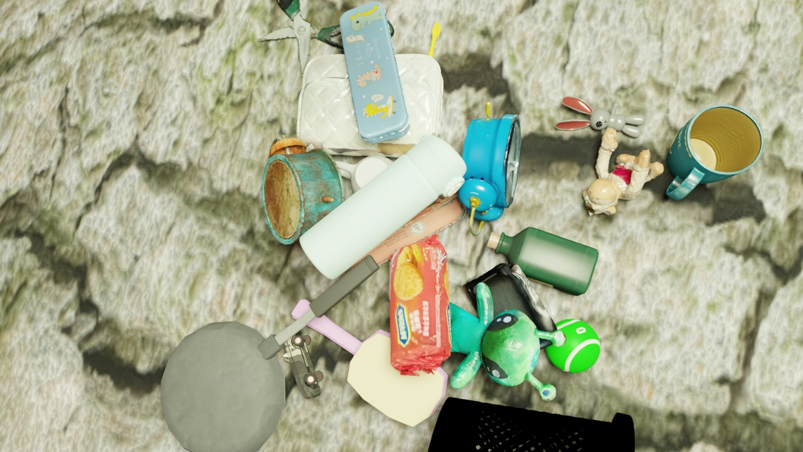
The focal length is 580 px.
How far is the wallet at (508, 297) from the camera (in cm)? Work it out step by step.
Edges: (502, 263), (545, 331)
Real size ≈ 10.0 cm
Size in the image = √((545 − 502)² + (331 − 263)²) = 80 px
Depth = focal length × real size ÷ size in the image = 580 × 10.0 ÷ 80 = 72.5 cm
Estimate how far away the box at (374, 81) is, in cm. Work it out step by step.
Edges: (359, 6), (386, 140)
Real size ≈ 17.2 cm
Size in the image = √((386 − 359)² + (140 − 6)²) = 137 px
Depth = focal length × real size ÷ size in the image = 580 × 17.2 ÷ 137 = 72.8 cm
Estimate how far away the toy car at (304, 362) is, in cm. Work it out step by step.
Edges: (293, 336), (313, 397)
Real size ≈ 8.5 cm
Size in the image = √((313 − 293)² + (397 − 336)²) = 64 px
Depth = focal length × real size ÷ size in the image = 580 × 8.5 ÷ 64 = 77.0 cm
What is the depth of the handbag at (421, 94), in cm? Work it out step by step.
Edges: (297, 105), (443, 105)
Real size ≈ 19.5 cm
Size in the image = 443 − 297 = 146 px
Depth = focal length × real size ÷ size in the image = 580 × 19.5 ÷ 146 = 77.5 cm
